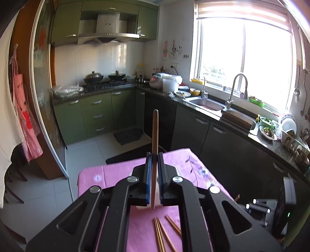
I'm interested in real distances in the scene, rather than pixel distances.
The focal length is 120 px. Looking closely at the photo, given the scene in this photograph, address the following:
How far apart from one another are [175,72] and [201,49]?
0.57 metres

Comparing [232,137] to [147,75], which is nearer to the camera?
[232,137]

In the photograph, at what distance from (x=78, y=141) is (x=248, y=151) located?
212.0cm

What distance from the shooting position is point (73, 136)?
1.53m

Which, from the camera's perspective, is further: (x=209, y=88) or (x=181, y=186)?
(x=209, y=88)

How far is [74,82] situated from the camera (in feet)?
5.18

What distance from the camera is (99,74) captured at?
1.54 metres

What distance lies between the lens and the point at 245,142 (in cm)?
68.4

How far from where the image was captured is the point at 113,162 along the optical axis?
4.739 ft

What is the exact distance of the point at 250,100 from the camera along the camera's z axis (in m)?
0.98

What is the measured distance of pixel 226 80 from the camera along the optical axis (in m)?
1.26

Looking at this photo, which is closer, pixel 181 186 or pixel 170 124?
pixel 181 186

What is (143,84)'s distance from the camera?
1.82 metres

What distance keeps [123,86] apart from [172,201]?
1.84m

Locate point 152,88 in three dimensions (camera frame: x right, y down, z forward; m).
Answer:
(-0.017, -0.543, 1.615)

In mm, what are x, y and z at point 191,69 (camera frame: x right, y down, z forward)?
(541, -840, 1521)

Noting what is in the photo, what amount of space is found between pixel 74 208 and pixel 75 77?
85.23 inches
